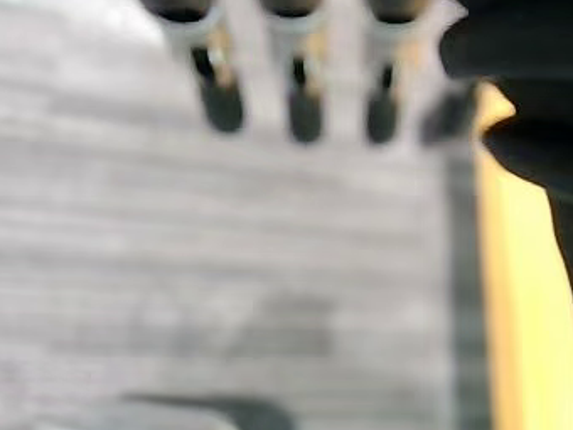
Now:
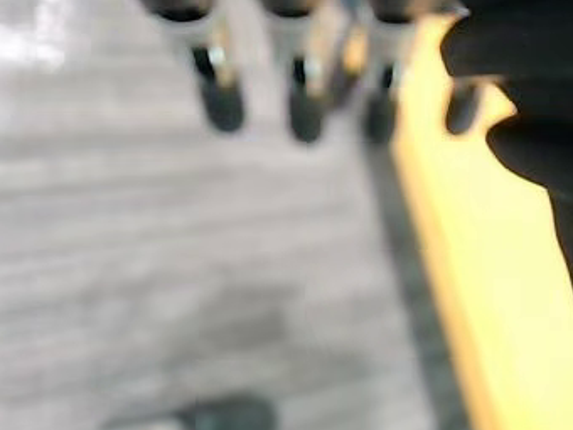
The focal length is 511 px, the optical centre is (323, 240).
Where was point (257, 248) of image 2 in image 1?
[321, 261]
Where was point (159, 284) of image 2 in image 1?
[219, 270]
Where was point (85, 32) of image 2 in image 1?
hidden
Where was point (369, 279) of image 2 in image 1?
[427, 322]
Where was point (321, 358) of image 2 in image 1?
[357, 388]
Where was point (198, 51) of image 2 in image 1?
on the gripper
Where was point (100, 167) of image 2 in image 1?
[195, 148]
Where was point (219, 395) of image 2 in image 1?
[248, 395]
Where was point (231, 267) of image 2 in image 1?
[291, 272]
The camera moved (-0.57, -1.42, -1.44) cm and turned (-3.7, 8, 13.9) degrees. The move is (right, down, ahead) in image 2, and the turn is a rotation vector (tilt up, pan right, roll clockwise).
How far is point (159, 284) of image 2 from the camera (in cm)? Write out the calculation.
Match in image 1: (219, 270)
Lens distortion: small
Without the rotation = (219, 270) rotated by (3.7, -8, -13.9) degrees = (150, 272)
Parallax in y = 272 − 284 = -12 px
Pixels from centre = 272 − 240 = 32 px
Depth = (focal length × move down − pixels from centre × move ahead) ÷ parallax = (511 × (-1.42) − 32 × (-1.44)) ÷ (-12) = (-725.62 − (-46.08)) ÷ (-12) = -679.54 ÷ (-12) = 56.6 cm
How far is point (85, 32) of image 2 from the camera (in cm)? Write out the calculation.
Match in image 1: hidden, so can't triangulate
Depth ≈ 63.3 cm
